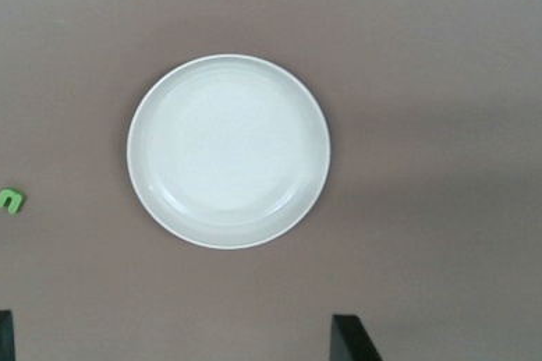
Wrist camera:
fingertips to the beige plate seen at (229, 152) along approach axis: 38.8 centimetres.
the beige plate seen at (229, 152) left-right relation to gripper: Right.
